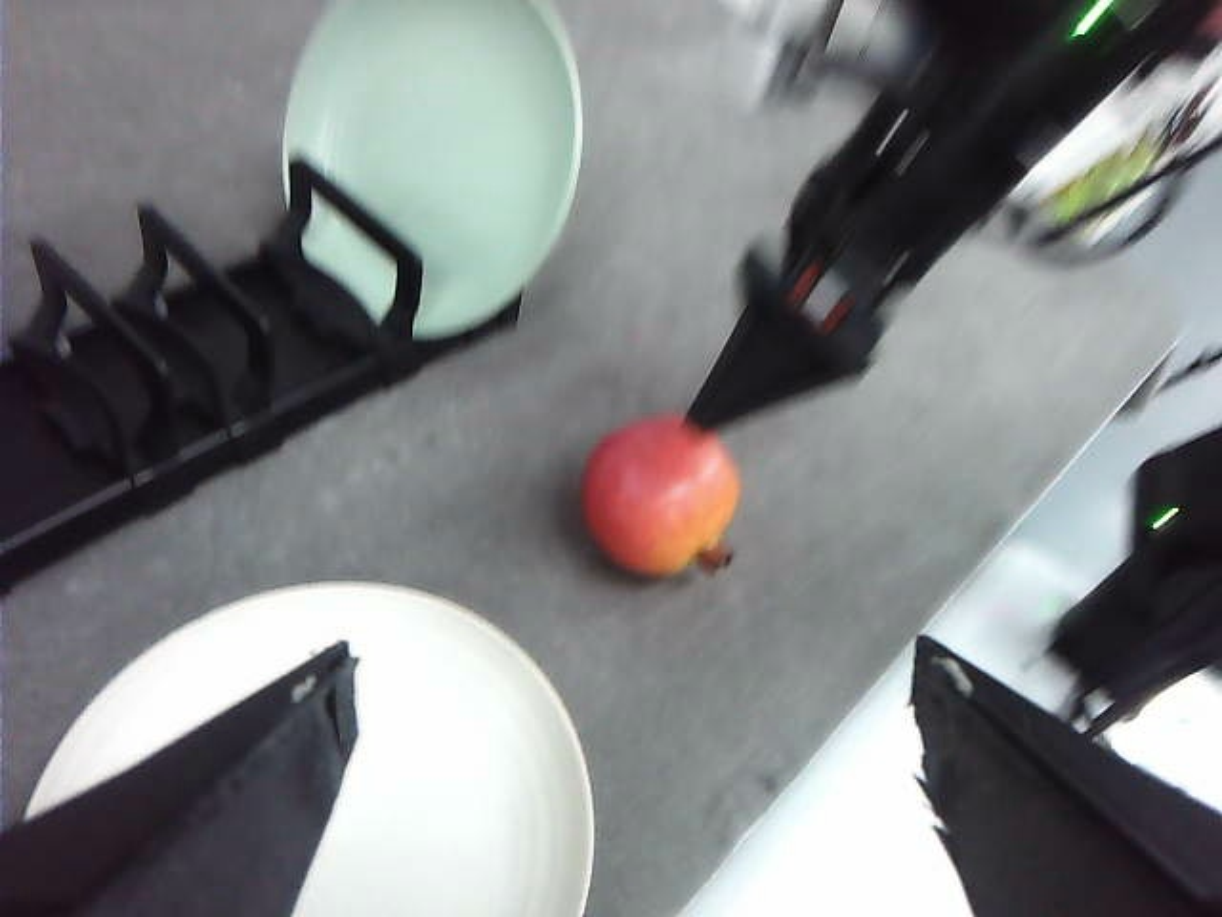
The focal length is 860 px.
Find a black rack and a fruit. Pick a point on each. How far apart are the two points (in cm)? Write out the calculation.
Black rack: pixel (172, 415), depth ≈ 39.6 cm
Fruit: pixel (659, 486), depth ≈ 41.8 cm
Difference across the image ≈ 22.4 cm
Depth difference = 41.8 − 39.6 = 2.2 cm
Straight-line distance = √(difference across the image² + depth difference²) = √(22.4² + 2.2²) = 22.5 cm
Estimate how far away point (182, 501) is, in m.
0.426
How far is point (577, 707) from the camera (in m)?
0.410
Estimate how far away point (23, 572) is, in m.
0.383
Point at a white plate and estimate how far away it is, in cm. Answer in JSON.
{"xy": [464, 810], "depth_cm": 36.4}
